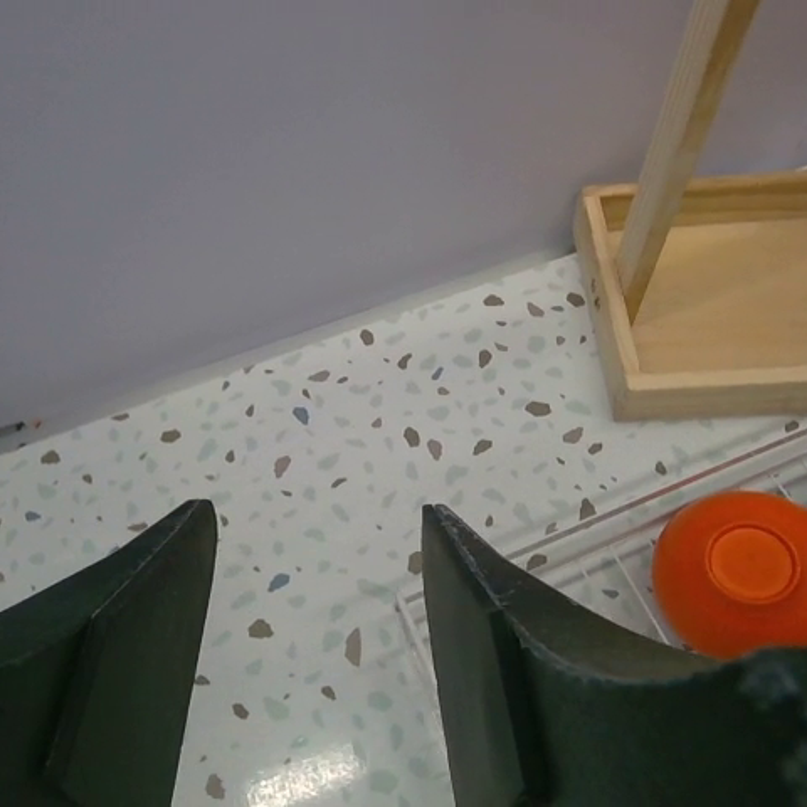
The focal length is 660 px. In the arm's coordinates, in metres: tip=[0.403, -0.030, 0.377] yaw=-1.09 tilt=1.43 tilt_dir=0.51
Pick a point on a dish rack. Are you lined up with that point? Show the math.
Dish rack: pixel (599, 559)
Going straight down, the gripper lands at: (414, 732)
Gap right in the picture ≈ 0.147 m
Gap up in the picture ≈ 0.117 m
Picture right, in the arm's axes = (cos(yaw), sin(yaw)) = (cos(-1.09), sin(-1.09)) = (0.462, -0.887)
Picture up, in the arm's axes = (-sin(yaw), cos(yaw)) = (0.887, 0.462)
Move = gap right * picture right + gap up * picture up = 0.147 * (0.462, -0.887) + 0.117 * (0.887, 0.462) = (0.172, -0.076) m
Goal = tip + move = (0.403, -0.030) + (0.172, -0.076) = (0.575, -0.106) m
Length of the move = sqrt(0.172^2 + (-0.076)^2) = 0.188 m
Lined up (within 0.02 m)? 0.188 >= 0.02, so no
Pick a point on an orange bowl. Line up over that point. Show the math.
Orange bowl: pixel (752, 572)
Going straight down, the gripper lands at: (414, 732)
Gap right in the picture ≈ 0.202 m
Gap up in the picture ≈ 0.064 m
Picture right, in the arm's axes = (cos(yaw), sin(yaw)) = (cos(-1.09), sin(-1.09)) = (0.462, -0.887)
Picture up, in the arm's axes = (-sin(yaw), cos(yaw)) = (0.887, 0.462)
Move = gap right * picture right + gap up * picture up = 0.202 * (0.462, -0.887) + 0.064 * (0.887, 0.462) = (0.150, -0.150) m
Goal = tip + move = (0.403, -0.030) + (0.150, -0.150) = (0.553, -0.180) m
Length of the move = sqrt(0.150^2 + (-0.150)^2) = 0.212 m
Already lined up (within 0.02 m)? 0.212 >= 0.02, so no
